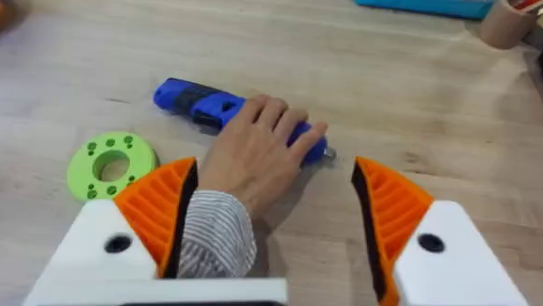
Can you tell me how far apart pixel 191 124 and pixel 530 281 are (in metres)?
0.484

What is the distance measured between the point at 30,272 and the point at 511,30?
664 mm

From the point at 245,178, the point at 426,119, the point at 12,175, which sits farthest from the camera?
the point at 426,119

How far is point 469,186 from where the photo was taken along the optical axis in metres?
0.455

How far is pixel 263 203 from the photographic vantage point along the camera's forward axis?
0.303 m

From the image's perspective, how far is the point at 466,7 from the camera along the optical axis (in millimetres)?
468

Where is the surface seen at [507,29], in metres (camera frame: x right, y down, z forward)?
(0.309, -0.162, 0.452)

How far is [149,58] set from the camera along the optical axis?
0.406 metres

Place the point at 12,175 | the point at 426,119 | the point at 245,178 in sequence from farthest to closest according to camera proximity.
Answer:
the point at 426,119, the point at 12,175, the point at 245,178

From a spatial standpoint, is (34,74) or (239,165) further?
(34,74)

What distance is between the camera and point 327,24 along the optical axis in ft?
1.409

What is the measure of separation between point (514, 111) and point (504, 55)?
0.076 m

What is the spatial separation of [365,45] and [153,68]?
26.3cm

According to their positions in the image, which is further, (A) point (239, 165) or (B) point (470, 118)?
(B) point (470, 118)

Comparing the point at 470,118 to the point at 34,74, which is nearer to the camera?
the point at 34,74

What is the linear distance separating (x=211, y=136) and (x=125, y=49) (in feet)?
0.469

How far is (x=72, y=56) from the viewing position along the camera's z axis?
1.293 ft

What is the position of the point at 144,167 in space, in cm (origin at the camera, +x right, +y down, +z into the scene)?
(-13.7, 1.5, 36.9)

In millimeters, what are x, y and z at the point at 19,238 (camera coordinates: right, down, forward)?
(-289, 98, 390)

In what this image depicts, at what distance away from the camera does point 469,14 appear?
476 millimetres

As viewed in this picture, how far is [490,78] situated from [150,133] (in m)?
0.443

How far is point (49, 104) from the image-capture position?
39.2cm

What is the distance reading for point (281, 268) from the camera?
1.387ft
